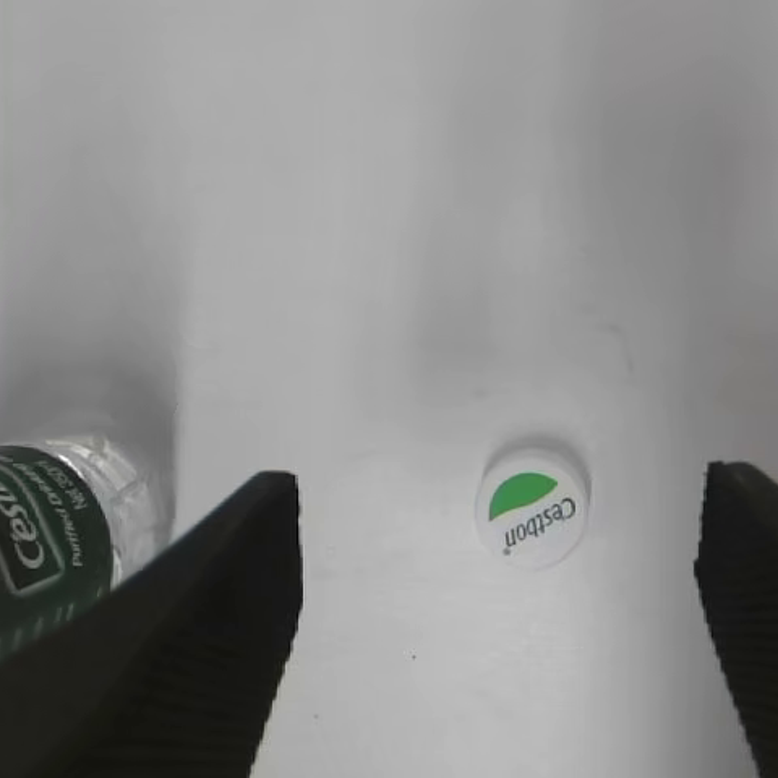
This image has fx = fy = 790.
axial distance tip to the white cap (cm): 7
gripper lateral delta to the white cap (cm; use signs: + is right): 1
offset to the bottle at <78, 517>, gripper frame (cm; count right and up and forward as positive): [-10, -4, 6]
